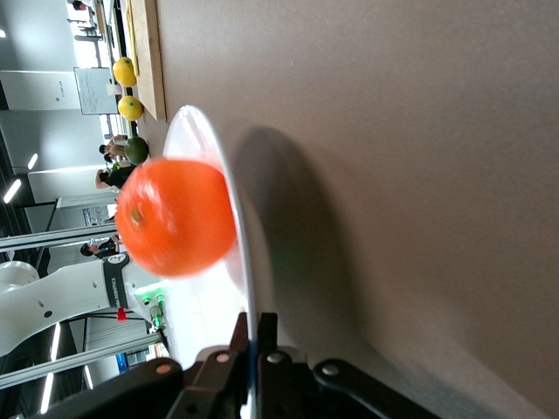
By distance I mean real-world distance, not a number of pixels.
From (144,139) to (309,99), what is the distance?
3.287ft

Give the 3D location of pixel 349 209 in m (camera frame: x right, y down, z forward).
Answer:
(0.028, 0.000, 0.141)

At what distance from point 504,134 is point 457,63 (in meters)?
0.02

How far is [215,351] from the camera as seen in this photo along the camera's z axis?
4.79 inches

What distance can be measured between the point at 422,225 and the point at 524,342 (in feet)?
0.13

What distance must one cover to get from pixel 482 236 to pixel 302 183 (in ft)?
0.32

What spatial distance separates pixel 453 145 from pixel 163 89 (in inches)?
21.83

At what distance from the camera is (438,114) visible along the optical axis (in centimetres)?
9.6

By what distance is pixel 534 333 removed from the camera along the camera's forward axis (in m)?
0.08

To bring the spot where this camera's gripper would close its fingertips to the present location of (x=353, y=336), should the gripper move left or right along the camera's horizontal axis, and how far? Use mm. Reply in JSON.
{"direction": "right", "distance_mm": 43}

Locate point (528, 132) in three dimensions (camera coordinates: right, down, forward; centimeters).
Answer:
(5.6, -1.8, 7.5)

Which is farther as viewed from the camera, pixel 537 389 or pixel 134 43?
pixel 134 43

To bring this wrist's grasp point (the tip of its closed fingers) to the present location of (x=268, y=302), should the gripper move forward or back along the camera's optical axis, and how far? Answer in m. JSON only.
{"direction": "forward", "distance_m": 0.081}

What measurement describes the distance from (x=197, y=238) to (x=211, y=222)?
1.2 cm

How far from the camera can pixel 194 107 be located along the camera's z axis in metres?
0.22

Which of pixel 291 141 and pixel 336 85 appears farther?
pixel 291 141

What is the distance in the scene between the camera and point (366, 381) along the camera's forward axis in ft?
0.34

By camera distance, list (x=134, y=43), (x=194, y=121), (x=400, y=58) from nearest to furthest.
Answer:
(x=400, y=58)
(x=194, y=121)
(x=134, y=43)

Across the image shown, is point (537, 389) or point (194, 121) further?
point (194, 121)

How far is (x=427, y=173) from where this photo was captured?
0.335 feet

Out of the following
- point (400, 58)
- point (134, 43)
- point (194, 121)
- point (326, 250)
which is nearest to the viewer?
point (400, 58)

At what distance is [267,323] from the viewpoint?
0.478 ft

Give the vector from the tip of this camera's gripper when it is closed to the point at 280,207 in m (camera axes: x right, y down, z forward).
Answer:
(0.010, -0.062, 0.040)

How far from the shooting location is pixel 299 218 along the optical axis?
185mm

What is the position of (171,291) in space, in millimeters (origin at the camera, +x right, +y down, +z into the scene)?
(-106, 78, 325)

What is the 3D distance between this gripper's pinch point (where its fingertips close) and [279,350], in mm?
42

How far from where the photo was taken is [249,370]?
0.13m
